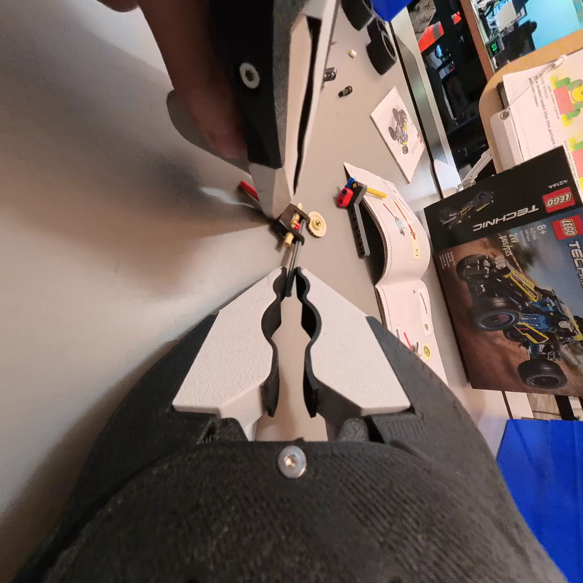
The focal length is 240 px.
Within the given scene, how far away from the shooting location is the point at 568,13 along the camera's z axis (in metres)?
3.266

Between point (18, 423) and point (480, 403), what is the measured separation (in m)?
0.458

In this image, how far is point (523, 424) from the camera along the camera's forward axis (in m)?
0.384

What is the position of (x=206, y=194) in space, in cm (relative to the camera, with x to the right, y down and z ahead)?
(-4.8, -5.5, 13.9)

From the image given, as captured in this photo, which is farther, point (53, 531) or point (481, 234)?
point (481, 234)

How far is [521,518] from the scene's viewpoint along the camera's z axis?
4.6cm

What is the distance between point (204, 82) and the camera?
0.078 metres

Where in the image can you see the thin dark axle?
(291,275)

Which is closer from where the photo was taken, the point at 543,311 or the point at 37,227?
the point at 37,227

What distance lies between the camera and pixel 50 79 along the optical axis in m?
0.103

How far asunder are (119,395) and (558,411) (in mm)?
2165

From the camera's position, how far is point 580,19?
10.774ft

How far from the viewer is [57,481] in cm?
8.1

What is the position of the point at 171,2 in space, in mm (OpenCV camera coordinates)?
(-31, -74, 63)

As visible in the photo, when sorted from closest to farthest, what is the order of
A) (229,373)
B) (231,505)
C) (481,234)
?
(231,505) → (229,373) → (481,234)

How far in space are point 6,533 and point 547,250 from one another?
419mm

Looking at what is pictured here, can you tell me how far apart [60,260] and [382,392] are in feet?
0.404

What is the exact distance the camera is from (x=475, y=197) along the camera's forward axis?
1.000 feet
